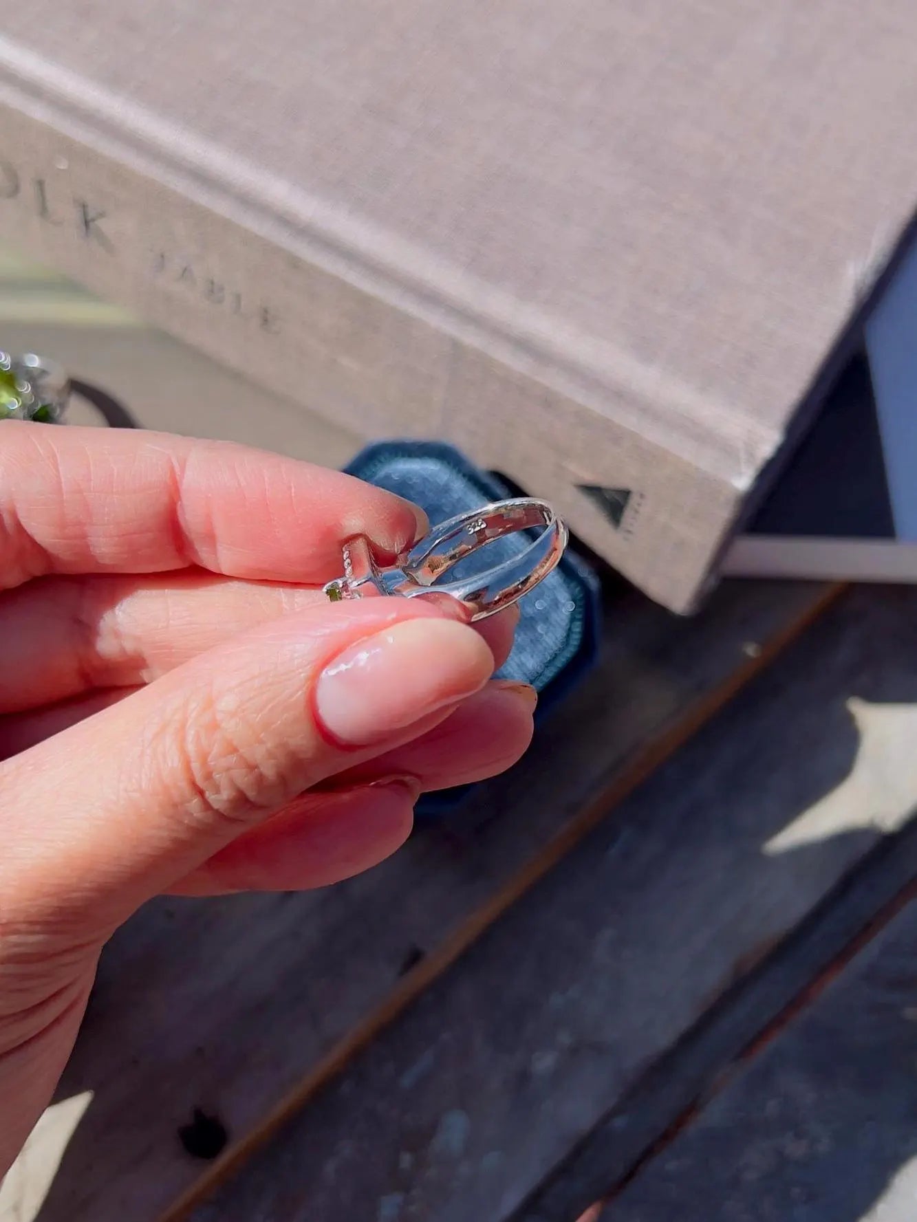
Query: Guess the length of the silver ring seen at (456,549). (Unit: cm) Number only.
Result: 2.4
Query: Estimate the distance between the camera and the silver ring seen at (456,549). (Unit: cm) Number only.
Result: 15.0
